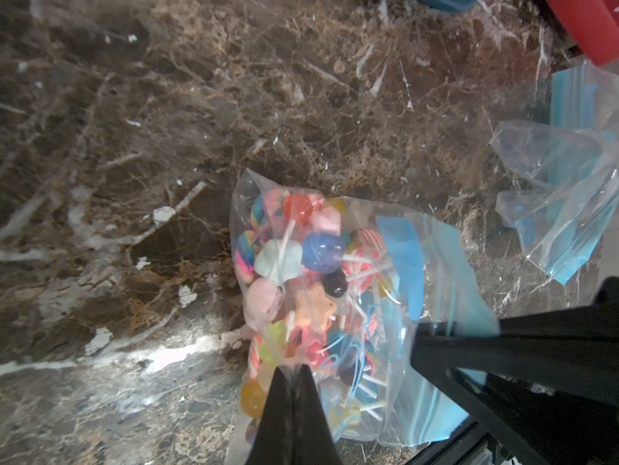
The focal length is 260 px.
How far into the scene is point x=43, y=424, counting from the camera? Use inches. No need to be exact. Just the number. 4
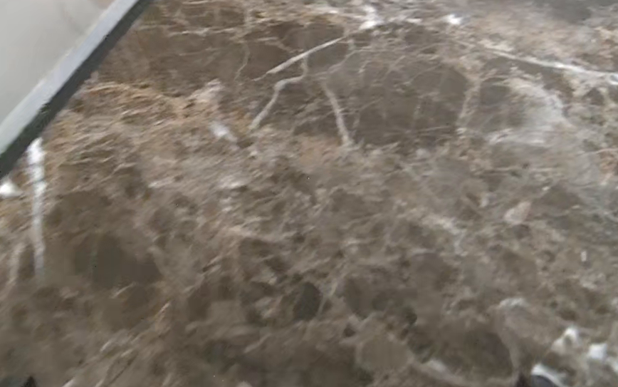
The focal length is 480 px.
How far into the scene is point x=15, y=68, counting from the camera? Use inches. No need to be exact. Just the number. 11
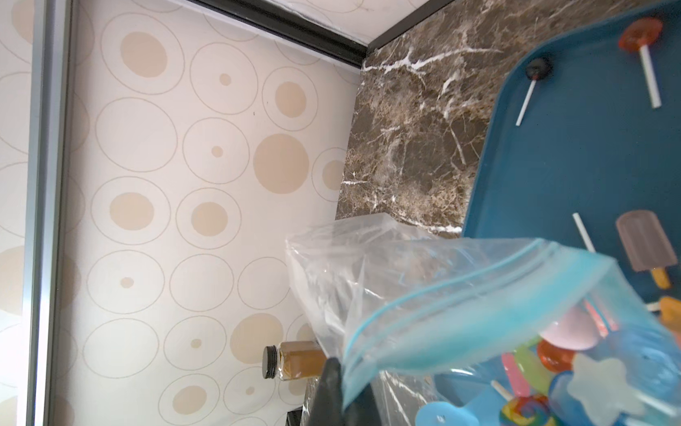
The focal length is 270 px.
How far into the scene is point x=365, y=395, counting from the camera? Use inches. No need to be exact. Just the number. 3
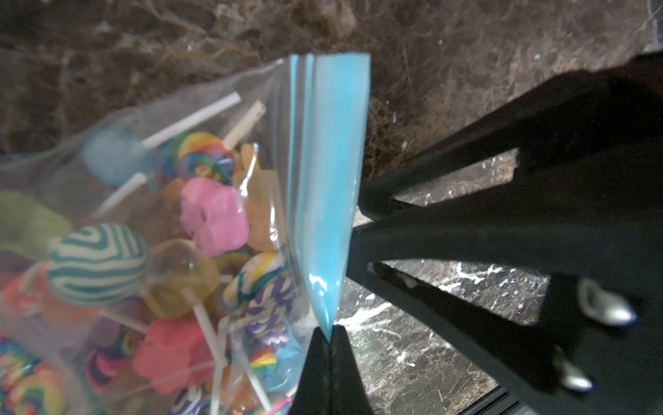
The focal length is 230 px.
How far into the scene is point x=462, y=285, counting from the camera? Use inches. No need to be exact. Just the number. 6
